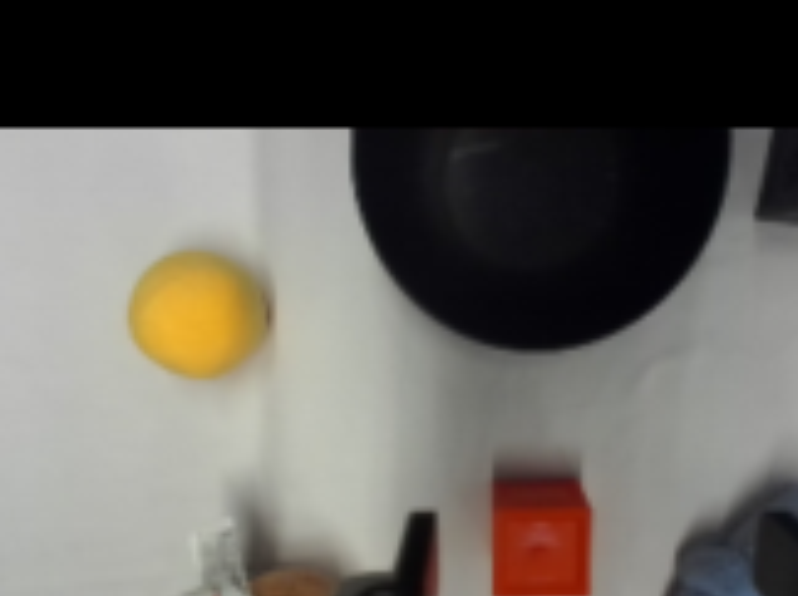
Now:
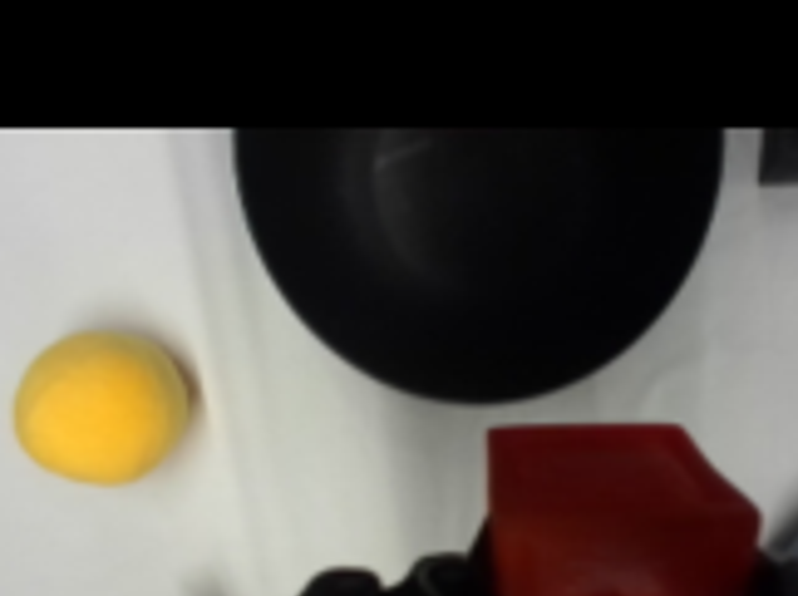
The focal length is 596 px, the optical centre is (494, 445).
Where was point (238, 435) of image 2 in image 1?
[298, 358]
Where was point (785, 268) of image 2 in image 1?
[768, 288]
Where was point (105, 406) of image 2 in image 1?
[207, 308]
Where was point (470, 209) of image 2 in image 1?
[521, 200]
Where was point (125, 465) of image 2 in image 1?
[212, 360]
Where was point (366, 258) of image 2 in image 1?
[432, 226]
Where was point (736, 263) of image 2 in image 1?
[729, 277]
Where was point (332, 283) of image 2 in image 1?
[404, 239]
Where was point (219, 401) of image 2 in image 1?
[287, 327]
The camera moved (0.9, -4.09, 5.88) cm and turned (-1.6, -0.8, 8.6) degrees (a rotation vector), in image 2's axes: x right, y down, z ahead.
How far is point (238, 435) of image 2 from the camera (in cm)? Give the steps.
In image 1: (298, 358)
Lens distortion: small
With the camera's turn undone = (298, 358) rotated by (1.6, 0.8, -8.6) degrees = (294, 371)
Shift in y = 371 - 435 = -64 px
Pixels from centre = 371 - 445 = -74 px
Depth = (focal length * move down - pixels from centre * move ahead) / shift = (596 * (-4.09) - (-74) * 5.88) / (-64) = (-2437.64 - (-435.12)) / (-64) = -2002.52 / (-64) = 31.3 cm
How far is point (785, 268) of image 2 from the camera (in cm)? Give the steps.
In image 1: (768, 288)
Lens distortion: small
With the camera's turn undone = (768, 288) rotated by (1.6, 0.8, -8.6) degrees = (752, 228)
Shift in y = 228 - 268 = -40 px
Pixels from centre = 228 - 445 = -217 px
Depth = (focal length * move down - pixels from centre * move ahead) / shift = (596 * (-4.09) - (-217) * 5.88) / (-40) = (-2437.64 - (-1275.96)) / (-40) = -1161.68 / (-40) = 29.0 cm
